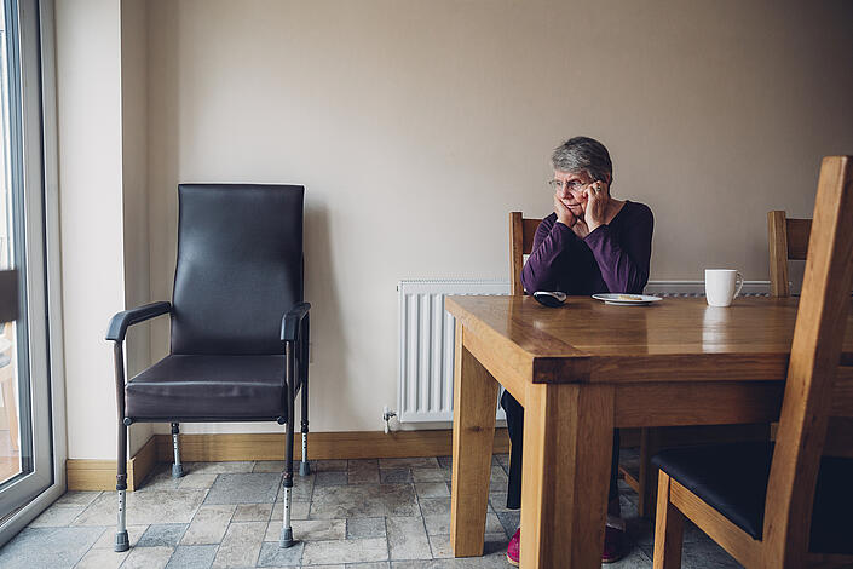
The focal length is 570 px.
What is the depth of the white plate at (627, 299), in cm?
157.3
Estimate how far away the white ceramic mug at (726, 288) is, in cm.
156.7
